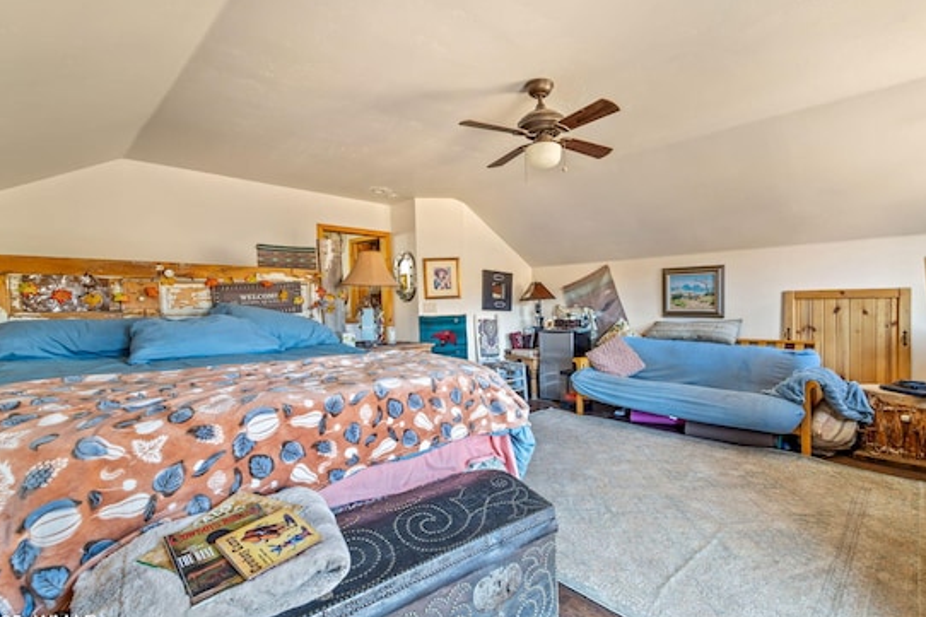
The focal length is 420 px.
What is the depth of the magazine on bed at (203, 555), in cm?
102.0
